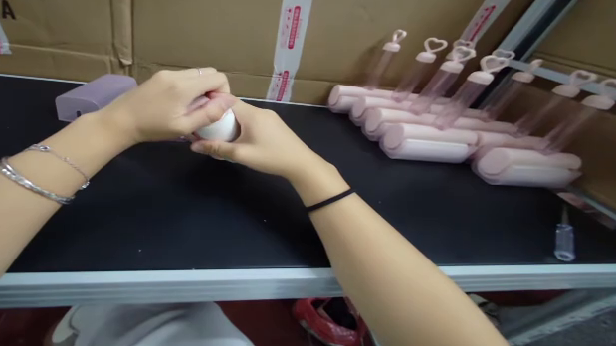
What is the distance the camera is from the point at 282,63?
486 mm

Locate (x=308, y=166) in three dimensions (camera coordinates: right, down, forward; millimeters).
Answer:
(0, -8, 263)

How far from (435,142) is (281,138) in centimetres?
26.7

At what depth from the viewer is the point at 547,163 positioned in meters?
0.476

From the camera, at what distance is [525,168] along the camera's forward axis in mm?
464

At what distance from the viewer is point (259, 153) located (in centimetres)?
25.4

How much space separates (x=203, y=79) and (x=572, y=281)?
46.1 centimetres

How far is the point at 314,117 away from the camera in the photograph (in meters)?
0.525

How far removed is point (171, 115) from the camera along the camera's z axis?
0.706 feet

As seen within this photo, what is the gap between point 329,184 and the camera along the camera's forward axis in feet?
0.866

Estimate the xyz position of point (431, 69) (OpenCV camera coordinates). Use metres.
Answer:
(0.185, -0.209, 0.485)

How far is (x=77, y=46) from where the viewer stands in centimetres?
37.9

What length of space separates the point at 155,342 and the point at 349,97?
50.1cm

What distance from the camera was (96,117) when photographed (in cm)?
21.0

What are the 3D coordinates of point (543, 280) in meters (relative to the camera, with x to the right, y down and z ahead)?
(0.230, 0.134, 0.398)

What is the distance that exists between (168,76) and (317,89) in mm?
368
